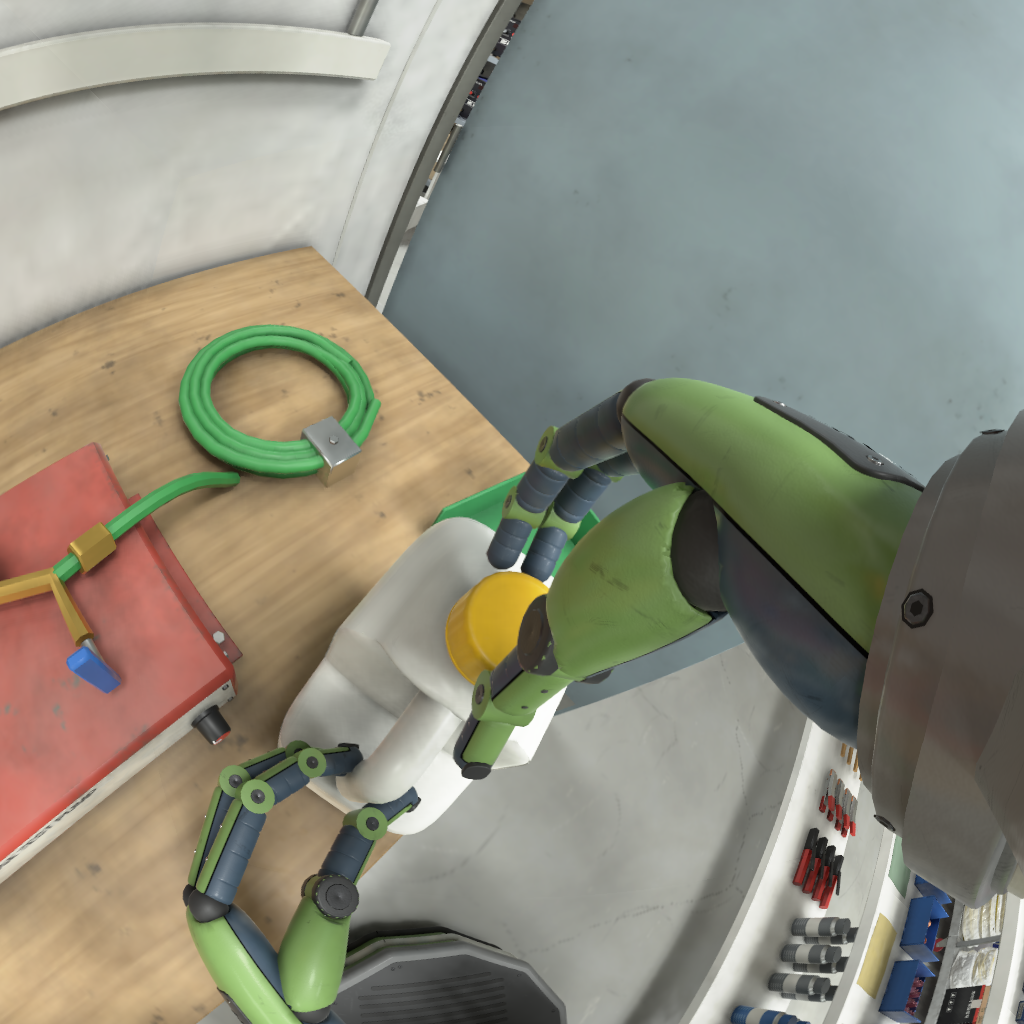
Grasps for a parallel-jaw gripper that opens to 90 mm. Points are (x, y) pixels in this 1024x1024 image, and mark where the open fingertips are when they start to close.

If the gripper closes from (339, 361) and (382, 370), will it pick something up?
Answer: No

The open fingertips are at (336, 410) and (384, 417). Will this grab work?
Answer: Yes

